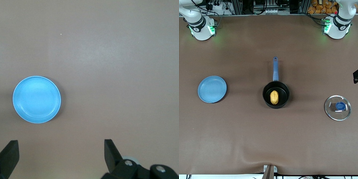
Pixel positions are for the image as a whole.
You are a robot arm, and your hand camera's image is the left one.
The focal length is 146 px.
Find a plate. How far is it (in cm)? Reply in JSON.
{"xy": [36, 99], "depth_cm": 60.5}
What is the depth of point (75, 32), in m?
0.575
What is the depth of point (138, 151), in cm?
63.9
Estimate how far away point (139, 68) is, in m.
0.592
